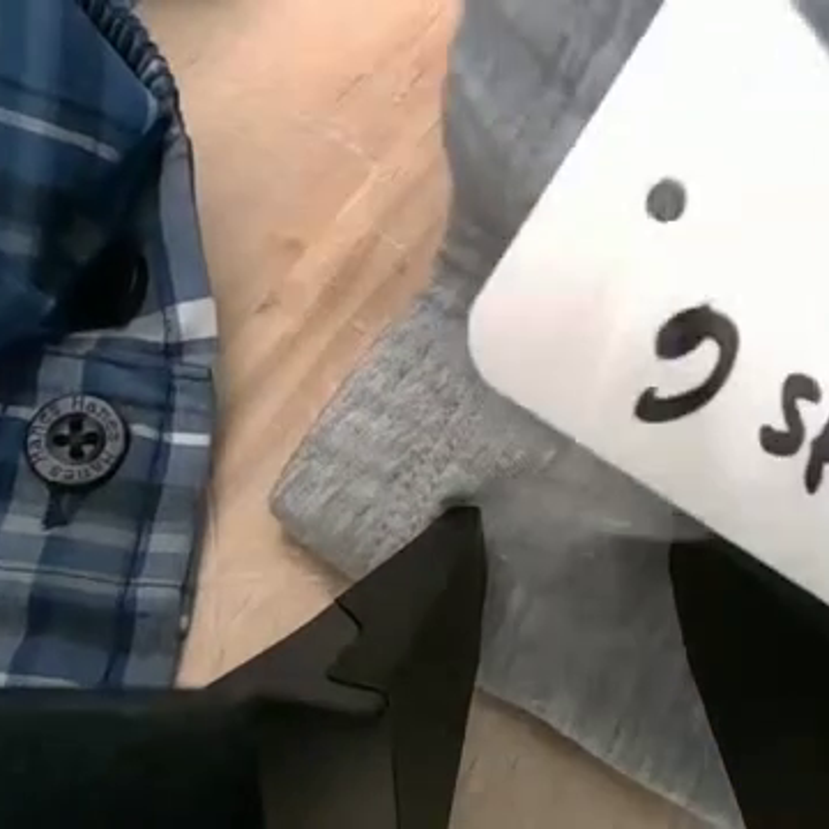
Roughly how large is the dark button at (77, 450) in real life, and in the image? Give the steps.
Real size ≈ 1.3 cm
Edge pixels: (77, 397), (77, 487)
Size in pixels = 487 - 397 = 90 px
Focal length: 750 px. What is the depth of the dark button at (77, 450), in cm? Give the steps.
Distance from the camera = focal length × real size / size in pixels = 750 × 1.3 / 90 = 10.8 cm
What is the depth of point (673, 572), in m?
0.102
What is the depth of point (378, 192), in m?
0.142
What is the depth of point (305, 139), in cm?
14.7
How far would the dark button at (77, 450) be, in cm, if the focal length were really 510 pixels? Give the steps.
Distance from the camera = focal length × real size / size in pixels = 510 × 1.3 / 90 = 7.4 cm
